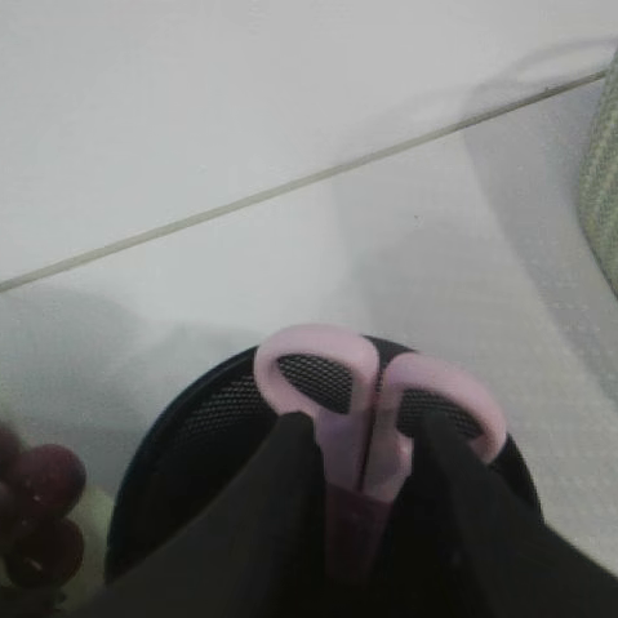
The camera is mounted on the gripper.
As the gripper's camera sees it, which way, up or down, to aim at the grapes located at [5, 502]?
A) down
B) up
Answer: A)
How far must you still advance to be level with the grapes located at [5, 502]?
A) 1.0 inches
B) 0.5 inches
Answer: B)
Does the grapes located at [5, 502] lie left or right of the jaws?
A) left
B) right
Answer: A)
